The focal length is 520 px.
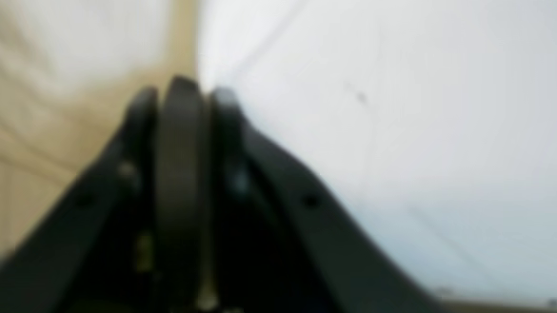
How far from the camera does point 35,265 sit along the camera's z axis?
0.066 metres

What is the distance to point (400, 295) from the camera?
0.067 meters

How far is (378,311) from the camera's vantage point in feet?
0.208

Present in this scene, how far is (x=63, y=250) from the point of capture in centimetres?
6.9

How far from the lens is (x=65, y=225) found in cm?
7.4

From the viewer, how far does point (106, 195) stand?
8.1 centimetres

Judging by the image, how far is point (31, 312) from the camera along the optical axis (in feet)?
0.191
